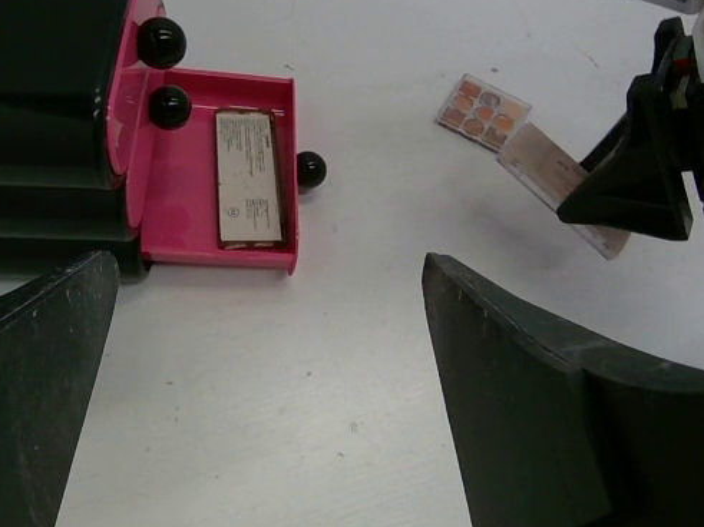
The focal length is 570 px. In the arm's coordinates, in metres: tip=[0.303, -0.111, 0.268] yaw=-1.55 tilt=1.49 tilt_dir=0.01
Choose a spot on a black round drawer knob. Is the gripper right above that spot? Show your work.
Black round drawer knob: pixel (159, 39)
Where the gripper would land: (244, 455)
Offset right in the picture ≈ -0.062 m
Offset up in the picture ≈ 0.190 m
Picture right, in the arm's axes = (cos(yaw), sin(yaw)) = (cos(-1.55), sin(-1.55)) = (0.021, -1.000)
Picture up, in the arm's axes = (-sin(yaw), cos(yaw)) = (1.000, 0.021)
Move = offset right × picture right + offset up × picture up = -0.062 × (0.021, -1.000) + 0.190 × (1.000, 0.021) = (0.189, 0.066) m
New position = tip + move = (0.303, -0.111) + (0.189, 0.066) = (0.492, -0.045) m
Length of the move = √(0.189² + 0.066²) = 0.200 m
Lined up (within 0.02 m)? 0.200 ≥ 0.02, so no
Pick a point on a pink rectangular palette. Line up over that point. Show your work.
Pink rectangular palette: pixel (481, 112)
Where the gripper would land: (244, 455)
Offset right in the picture ≈ 0.204 m
Offset up in the picture ≈ 0.296 m
Picture right, in the arm's axes = (cos(yaw), sin(yaw)) = (cos(-1.55), sin(-1.55)) = (0.021, -1.000)
Picture up, in the arm's axes = (-sin(yaw), cos(yaw)) = (1.000, 0.021)
Move = offset right × picture right + offset up × picture up = 0.204 × (0.021, -1.000) + 0.296 × (1.000, 0.021) = (0.300, -0.198) m
New position = tip + move = (0.303, -0.111) + (0.300, -0.198) = (0.603, -0.309) m
Length of the move = √(0.300² + (-0.198)²) = 0.359 m
Lined up to begin with (within 0.02 m)? 0.359 ≥ 0.02, so no
